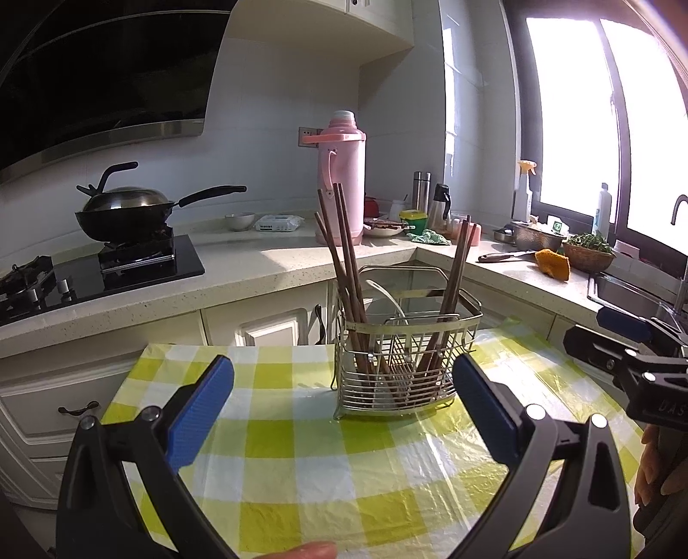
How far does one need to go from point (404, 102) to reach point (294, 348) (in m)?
1.029

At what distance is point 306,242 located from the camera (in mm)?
732

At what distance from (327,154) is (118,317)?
57.8 cm

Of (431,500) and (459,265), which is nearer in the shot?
(431,500)

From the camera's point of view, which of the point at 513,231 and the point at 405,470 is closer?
the point at 405,470

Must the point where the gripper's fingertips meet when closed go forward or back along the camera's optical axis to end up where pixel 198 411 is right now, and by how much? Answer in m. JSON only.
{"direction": "back", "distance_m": 0.054}

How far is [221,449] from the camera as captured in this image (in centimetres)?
23.6

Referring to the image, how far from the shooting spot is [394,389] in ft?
0.941

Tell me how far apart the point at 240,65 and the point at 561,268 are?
1299 mm

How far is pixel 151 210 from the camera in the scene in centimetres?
48.3

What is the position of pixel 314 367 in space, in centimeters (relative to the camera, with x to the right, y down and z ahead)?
(-4.3, 12.9, 39.2)

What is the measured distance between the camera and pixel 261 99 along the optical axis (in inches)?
33.27

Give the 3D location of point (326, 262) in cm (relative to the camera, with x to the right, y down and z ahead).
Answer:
(-3.5, -4.6, 57.1)

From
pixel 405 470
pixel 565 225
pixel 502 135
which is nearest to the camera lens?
pixel 405 470

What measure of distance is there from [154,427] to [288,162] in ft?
3.705

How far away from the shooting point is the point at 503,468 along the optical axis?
207mm

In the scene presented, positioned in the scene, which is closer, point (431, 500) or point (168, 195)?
point (431, 500)

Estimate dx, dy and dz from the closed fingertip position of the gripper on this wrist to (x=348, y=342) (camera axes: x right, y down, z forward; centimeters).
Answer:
(0.6, 2.8, 14.7)

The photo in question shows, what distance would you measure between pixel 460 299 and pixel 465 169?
870 millimetres

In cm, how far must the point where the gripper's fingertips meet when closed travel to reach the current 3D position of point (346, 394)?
18.7

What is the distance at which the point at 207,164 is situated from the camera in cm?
83.4

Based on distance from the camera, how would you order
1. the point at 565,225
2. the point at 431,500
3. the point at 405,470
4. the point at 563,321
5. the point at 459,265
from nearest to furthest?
the point at 431,500 < the point at 405,470 < the point at 459,265 < the point at 563,321 < the point at 565,225

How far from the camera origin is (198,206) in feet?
2.867

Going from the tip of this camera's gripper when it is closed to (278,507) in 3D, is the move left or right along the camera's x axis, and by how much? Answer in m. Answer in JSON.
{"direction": "left", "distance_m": 0.061}

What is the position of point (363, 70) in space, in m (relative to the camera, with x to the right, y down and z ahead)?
(0.102, -1.057, 1.007)

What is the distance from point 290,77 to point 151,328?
3.554ft

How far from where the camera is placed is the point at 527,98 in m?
0.792
